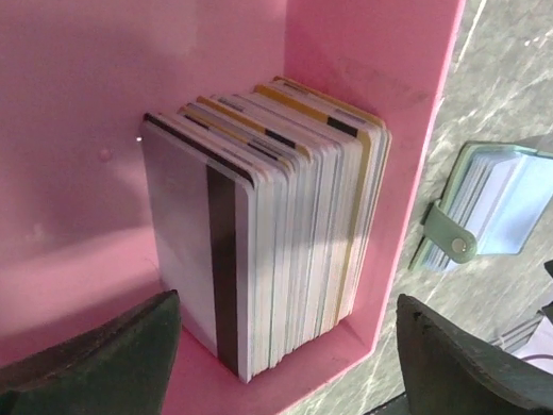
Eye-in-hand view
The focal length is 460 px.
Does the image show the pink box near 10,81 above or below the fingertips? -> above
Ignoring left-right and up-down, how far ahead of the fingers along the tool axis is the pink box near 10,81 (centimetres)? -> approximately 3 cm
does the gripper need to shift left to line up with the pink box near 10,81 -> yes
